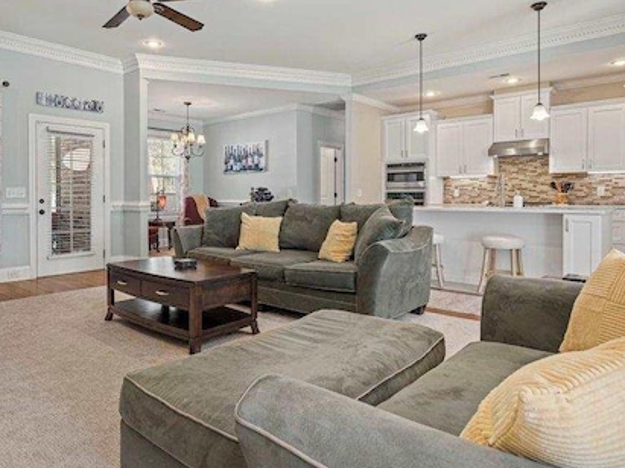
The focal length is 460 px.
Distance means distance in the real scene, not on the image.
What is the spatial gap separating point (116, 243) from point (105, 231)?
0.24 m

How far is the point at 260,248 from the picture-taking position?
4570mm

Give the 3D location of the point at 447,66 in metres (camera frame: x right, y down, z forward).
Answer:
(1.75, -2.22, 6.11)

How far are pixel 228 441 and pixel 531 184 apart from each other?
22.3 ft

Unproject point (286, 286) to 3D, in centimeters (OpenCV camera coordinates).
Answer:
(-23, 43, 388)

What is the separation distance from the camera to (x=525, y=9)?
4684 millimetres

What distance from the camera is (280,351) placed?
1754 mm

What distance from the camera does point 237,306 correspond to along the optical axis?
4163 millimetres

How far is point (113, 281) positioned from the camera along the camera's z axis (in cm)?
355

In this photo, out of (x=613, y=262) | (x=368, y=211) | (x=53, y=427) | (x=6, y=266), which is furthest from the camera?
(x=6, y=266)

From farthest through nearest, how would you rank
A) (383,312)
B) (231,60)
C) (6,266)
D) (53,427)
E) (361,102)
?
1. (361,102)
2. (231,60)
3. (6,266)
4. (383,312)
5. (53,427)

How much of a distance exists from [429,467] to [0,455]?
1890 mm

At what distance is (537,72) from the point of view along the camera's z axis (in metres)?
5.87

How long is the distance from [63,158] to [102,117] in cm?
79

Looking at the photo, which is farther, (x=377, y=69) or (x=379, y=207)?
(x=377, y=69)

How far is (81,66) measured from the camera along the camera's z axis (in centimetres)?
571

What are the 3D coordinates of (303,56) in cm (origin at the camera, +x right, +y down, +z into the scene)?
(-14, -242, 614)

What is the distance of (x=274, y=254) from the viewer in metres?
4.37

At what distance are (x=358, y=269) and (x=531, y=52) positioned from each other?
3.77 metres

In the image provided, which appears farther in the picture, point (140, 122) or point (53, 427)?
point (140, 122)

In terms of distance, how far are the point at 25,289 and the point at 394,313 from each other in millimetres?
3932

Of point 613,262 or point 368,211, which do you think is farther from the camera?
point 368,211

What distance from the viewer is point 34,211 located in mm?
5403
